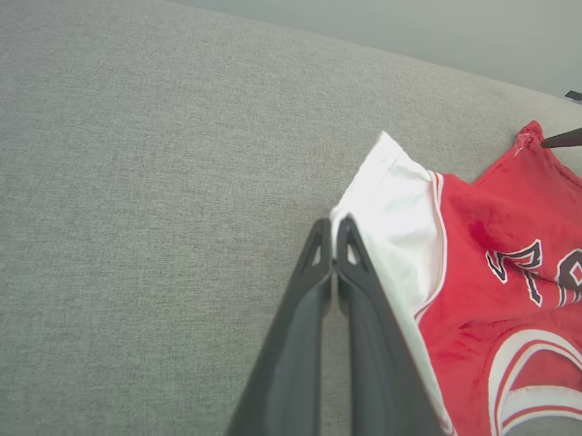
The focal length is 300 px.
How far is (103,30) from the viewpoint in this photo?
11.34 inches

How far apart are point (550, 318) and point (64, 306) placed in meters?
0.348

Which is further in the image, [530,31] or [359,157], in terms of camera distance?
[530,31]

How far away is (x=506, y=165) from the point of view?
0.297 m

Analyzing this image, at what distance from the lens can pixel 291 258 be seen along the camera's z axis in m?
0.209

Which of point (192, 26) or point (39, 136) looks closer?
point (39, 136)

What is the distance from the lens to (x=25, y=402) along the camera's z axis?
15.8cm

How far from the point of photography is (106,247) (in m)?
0.193

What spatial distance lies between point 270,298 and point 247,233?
0.048 m

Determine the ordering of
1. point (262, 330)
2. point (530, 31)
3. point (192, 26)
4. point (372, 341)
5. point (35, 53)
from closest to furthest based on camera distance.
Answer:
point (372, 341) → point (262, 330) → point (35, 53) → point (192, 26) → point (530, 31)

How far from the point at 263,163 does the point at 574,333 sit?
0.978 ft

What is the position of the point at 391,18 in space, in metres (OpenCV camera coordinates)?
(0.197, -0.394, 0.544)

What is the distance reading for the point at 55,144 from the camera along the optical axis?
218 millimetres

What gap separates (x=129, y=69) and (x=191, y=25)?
10.2 cm

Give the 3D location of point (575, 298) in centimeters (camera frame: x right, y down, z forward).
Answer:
(24.9, 7.2, 23.0)

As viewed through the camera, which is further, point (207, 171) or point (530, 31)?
point (530, 31)

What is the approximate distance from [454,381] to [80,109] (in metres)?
0.333

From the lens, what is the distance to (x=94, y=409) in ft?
0.534

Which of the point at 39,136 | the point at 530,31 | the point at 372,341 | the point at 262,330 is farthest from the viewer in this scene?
the point at 530,31

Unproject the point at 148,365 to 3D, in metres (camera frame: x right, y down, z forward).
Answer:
(-0.079, 0.082, 0.174)

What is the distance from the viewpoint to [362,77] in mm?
333

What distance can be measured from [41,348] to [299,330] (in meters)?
0.175

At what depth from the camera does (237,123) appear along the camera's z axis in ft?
0.837
